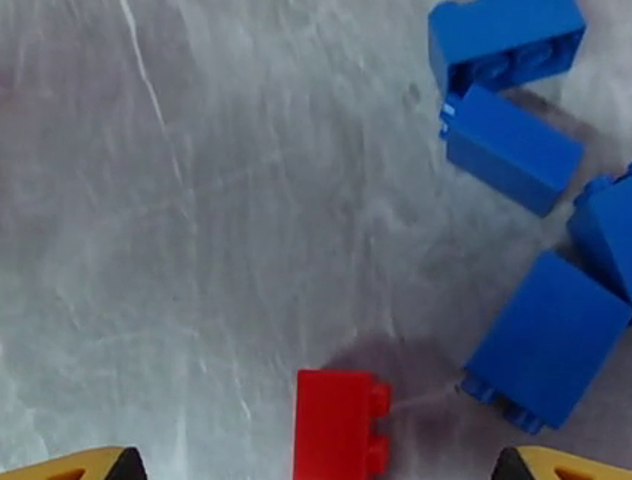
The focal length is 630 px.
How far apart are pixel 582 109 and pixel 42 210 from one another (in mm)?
200

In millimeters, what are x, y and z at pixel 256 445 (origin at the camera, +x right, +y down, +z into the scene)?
(-19, 66, 193)

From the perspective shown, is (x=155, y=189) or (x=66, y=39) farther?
(x=66, y=39)

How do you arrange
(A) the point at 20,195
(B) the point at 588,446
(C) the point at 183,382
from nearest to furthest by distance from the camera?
(B) the point at 588,446
(C) the point at 183,382
(A) the point at 20,195

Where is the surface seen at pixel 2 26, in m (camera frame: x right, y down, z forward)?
(-0.145, -0.094, 0.248)

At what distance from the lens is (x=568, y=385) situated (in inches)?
5.97

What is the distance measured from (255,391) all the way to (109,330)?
5.6cm

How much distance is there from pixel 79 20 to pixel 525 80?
18.0cm

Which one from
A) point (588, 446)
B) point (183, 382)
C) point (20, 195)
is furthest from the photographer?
point (20, 195)

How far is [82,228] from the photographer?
219mm

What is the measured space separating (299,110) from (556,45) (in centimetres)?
9.1

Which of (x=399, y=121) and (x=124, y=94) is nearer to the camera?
(x=399, y=121)

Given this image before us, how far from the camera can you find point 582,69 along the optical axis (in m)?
0.200

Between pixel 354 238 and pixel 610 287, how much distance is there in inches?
3.23

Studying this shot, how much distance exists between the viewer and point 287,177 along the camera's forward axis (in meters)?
0.209

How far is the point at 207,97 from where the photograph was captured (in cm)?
22.1

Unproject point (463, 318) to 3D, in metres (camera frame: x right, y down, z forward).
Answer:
(0.045, 0.025, 0.190)

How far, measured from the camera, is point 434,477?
182 mm

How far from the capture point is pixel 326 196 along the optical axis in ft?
0.676

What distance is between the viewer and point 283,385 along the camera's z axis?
196 mm

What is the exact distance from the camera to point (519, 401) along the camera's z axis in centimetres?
15.3

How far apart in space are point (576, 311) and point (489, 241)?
0.149 ft
